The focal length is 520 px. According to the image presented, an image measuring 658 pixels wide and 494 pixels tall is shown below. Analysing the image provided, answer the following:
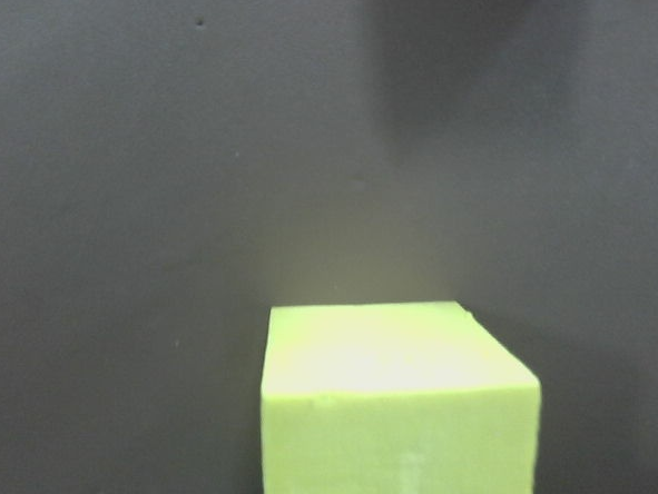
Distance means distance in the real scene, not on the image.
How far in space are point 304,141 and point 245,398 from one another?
86 mm

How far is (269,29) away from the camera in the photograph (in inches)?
5.97

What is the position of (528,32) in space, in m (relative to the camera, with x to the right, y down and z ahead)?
(0.061, -0.066, 0.159)

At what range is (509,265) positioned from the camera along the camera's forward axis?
0.563 ft

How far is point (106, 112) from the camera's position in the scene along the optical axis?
152 millimetres

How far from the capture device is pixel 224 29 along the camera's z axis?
151 millimetres

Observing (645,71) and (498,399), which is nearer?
(498,399)

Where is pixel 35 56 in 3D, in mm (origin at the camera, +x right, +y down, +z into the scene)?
(-84, -54, 147)

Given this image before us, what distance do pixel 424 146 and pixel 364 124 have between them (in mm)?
20

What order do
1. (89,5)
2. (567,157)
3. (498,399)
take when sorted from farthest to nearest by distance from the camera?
(567,157) > (89,5) > (498,399)

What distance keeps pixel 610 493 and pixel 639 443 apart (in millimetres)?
22

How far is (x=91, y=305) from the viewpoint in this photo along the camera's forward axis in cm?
16.1

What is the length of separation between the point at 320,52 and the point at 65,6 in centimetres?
7.3

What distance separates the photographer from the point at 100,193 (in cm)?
15.6

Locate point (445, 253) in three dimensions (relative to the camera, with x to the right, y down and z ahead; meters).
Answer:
(0.038, 0.002, 0.169)

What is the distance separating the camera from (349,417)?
11.2 centimetres

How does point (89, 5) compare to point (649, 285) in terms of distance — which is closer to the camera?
point (89, 5)

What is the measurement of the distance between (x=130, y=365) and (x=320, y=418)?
3.22 inches

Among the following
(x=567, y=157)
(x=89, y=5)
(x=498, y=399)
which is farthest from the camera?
(x=567, y=157)

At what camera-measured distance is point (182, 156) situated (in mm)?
156

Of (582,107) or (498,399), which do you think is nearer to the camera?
(498,399)

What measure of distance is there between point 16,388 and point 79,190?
0.067 meters

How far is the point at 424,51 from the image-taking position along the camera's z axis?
15.7 centimetres
